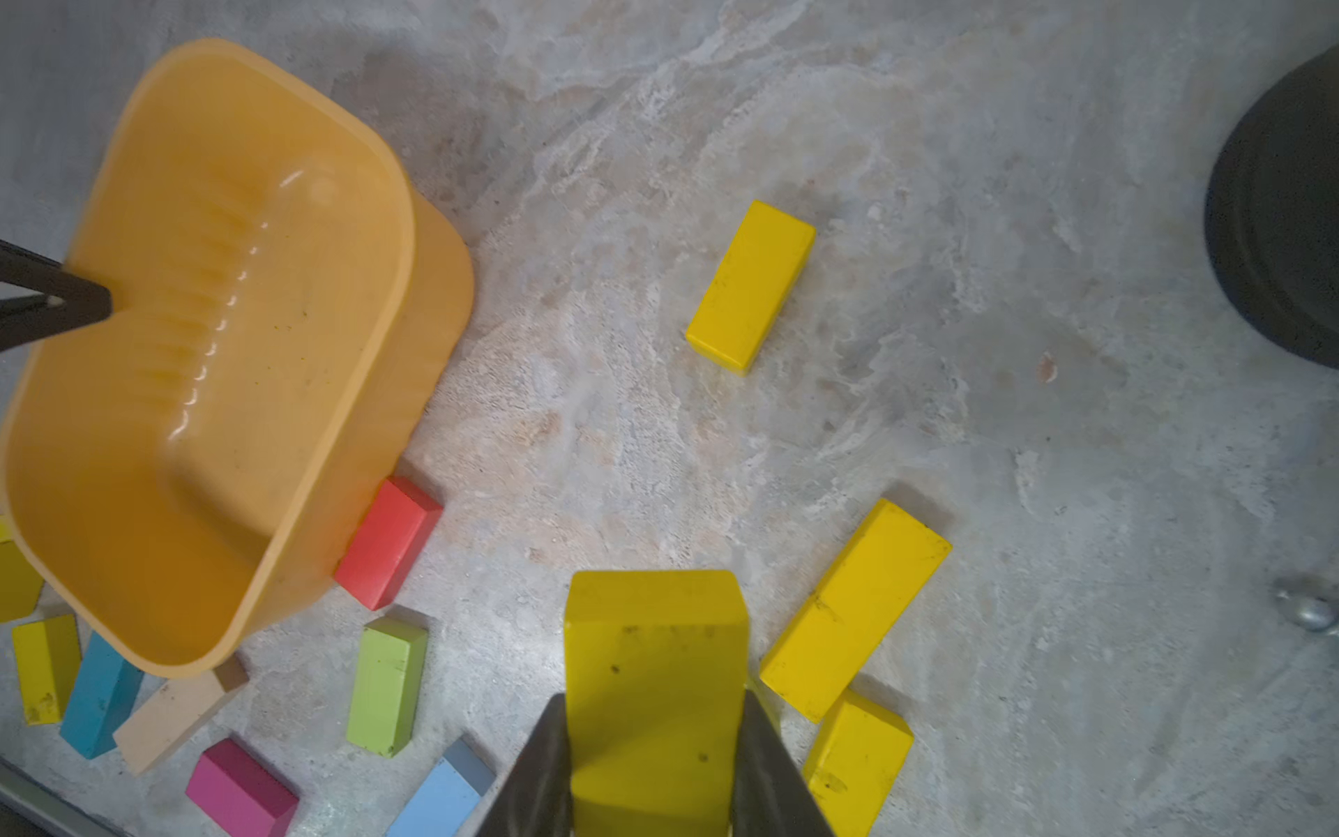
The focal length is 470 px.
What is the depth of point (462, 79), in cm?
25.3
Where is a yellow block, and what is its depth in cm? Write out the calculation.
Location: (774, 239)
Endpoints: (717, 270), (782, 304)
Size in the image = √((782 - 717)² + (304 - 270)²) = 73 px
True size ≈ 3.0 cm
Depth = focal length × true size / size in the image = 470 × 3.0 / 73 = 19.3 cm
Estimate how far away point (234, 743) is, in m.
0.280
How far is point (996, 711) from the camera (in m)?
0.202
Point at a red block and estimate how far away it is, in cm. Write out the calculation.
Location: (392, 533)
Endpoints: (356, 598), (417, 487)
Size in the image = √((417 - 356)² + (598 - 487)²) = 127 px
True size ≈ 6.2 cm
Depth = focal length × true size / size in the image = 470 × 6.2 / 127 = 22.9 cm
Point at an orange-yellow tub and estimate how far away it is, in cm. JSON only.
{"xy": [211, 423], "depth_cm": 27.8}
